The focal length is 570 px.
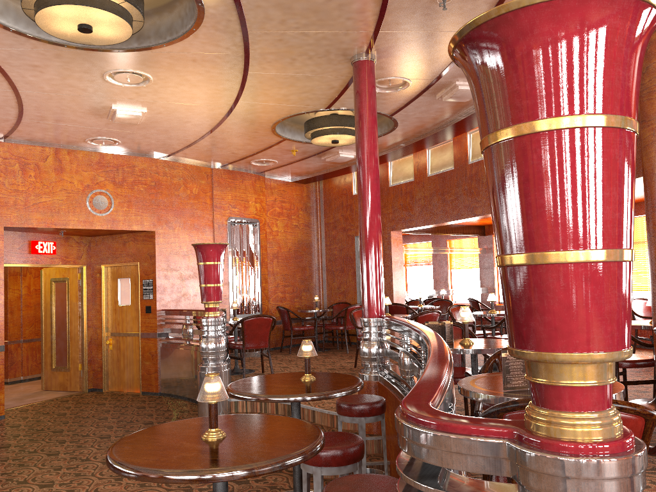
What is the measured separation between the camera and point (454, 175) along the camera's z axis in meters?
8.62

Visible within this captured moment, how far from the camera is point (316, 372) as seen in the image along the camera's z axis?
3875 millimetres

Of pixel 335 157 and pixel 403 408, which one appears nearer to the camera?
pixel 403 408

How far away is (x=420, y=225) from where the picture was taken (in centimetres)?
936

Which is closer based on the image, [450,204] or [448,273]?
[450,204]

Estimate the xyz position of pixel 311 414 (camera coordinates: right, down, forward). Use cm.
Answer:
(-16, 152, 538)

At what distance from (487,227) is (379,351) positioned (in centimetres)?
746

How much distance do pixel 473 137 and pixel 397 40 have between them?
380 cm

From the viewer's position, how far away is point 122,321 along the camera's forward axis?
888 cm

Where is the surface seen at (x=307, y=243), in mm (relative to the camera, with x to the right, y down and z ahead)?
(-411, -200, 11210)

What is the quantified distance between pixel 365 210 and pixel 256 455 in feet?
10.6

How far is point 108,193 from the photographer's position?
8152 millimetres

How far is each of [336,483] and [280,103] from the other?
16.1 ft

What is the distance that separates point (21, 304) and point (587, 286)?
11014 mm

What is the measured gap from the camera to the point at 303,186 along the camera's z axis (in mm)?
11246

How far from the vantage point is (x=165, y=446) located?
7.14 ft

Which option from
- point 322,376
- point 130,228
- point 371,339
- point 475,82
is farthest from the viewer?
point 130,228

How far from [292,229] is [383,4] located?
695cm

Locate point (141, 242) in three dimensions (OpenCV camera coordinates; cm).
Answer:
(-284, -17, 865)

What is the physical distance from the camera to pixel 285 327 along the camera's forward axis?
32.1ft

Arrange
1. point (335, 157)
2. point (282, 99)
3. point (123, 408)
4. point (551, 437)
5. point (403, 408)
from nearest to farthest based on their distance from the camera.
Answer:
point (551, 437) < point (403, 408) < point (282, 99) < point (123, 408) < point (335, 157)

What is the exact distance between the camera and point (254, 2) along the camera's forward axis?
4106 millimetres

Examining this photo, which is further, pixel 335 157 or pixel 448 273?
pixel 448 273
